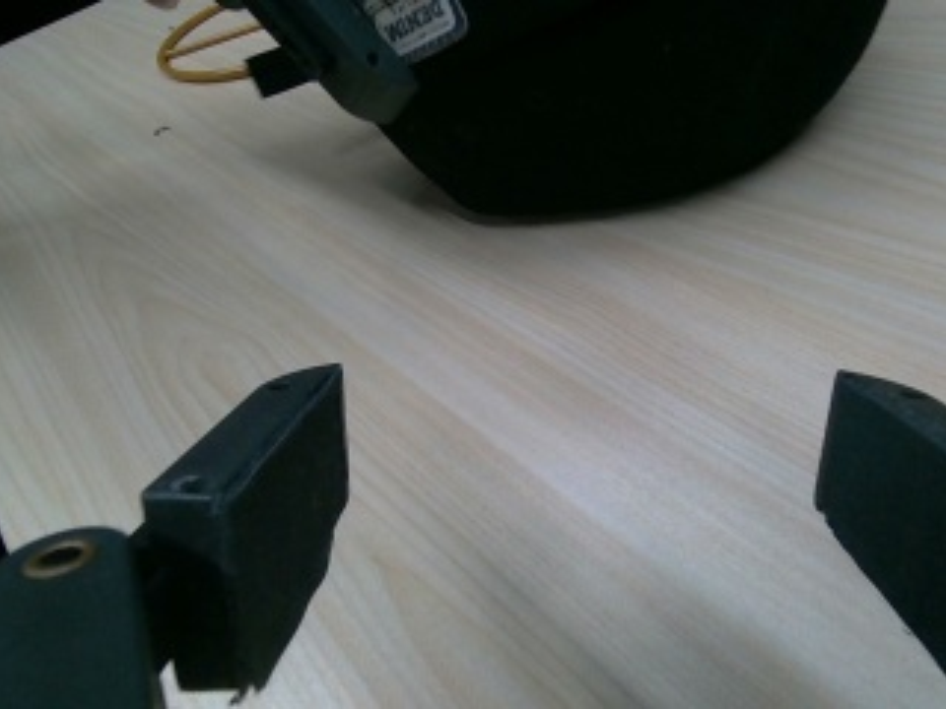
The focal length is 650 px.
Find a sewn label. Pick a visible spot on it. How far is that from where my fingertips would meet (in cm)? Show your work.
Where the fingertips would meet: at (570, 391), depth ≈ 11.2 cm
Sewn label: at (427, 31), depth ≈ 15.8 cm
Forward = object depth - fingertip depth = 15.8 - 11.2 = 4.6 cm
Right of the fingertips ≈ -3.2 cm
Down from the fingertips ≈ -8.6 cm
Distance = sqrt(forward^2 + right^2 + down^2) = sqrt(4.6^2 + (-3.2)^2 + (-8.6)^2) = 10.3 cm
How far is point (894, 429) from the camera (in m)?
0.080
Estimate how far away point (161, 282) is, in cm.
24.6
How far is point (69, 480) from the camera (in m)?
0.188
